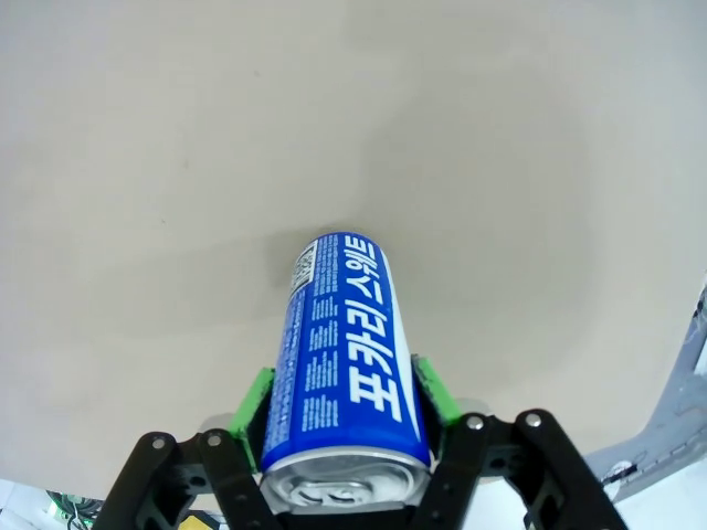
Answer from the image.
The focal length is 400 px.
- the blue can at (341,353) range from camera: 12 cm
- range to the surface at (398,441): 9 cm
- real distance the surface at (402,289) to the blue can at (341,353): 13 cm
